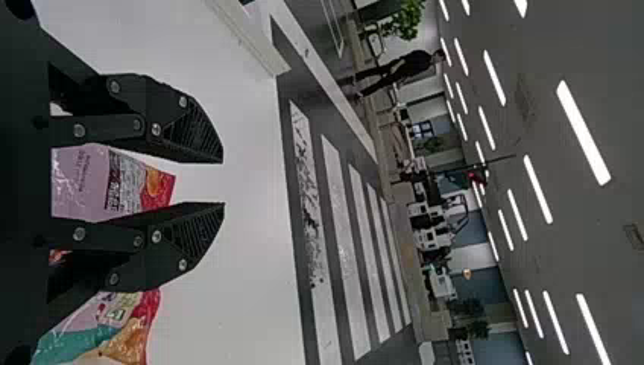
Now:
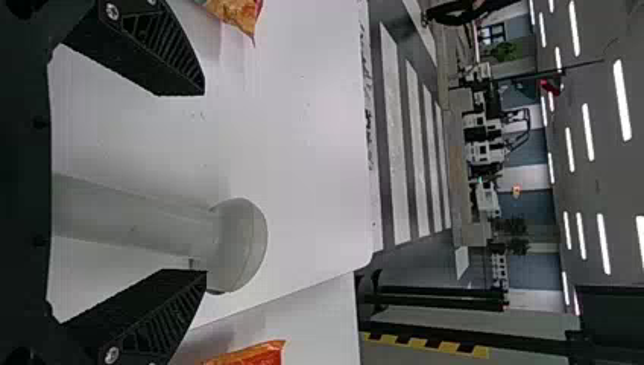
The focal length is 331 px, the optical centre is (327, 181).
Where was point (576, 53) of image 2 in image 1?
[493, 148]
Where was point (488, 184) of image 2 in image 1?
[440, 270]
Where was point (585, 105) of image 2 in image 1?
[510, 191]
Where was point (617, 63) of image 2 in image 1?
[526, 157]
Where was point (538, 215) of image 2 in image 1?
[491, 293]
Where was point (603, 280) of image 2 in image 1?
[564, 360]
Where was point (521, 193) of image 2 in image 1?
[472, 273]
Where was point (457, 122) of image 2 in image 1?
[403, 213]
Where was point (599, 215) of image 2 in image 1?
[544, 292]
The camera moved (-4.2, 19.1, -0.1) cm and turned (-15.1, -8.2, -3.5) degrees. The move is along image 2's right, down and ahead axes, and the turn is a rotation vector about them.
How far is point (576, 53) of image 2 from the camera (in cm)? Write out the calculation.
In image 1: (493, 148)
Lens distortion: small
With the camera's turn undone = (493, 148) rotated by (15.1, 8.2, 3.5) degrees = (576, 61)
Disparity in y = 61 − 53 = 8 px, too small to triangulate
Estimated depth ≈ 722.3 cm
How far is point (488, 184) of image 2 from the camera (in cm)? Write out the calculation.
In image 1: (440, 270)
Lens distortion: small
With the camera's turn undone = (440, 270) rotated by (15.1, 8.2, 3.5) degrees = (487, 191)
Disparity in y = 191 − 184 = 7 px, too small to triangulate
Estimated depth ≈ 874.8 cm
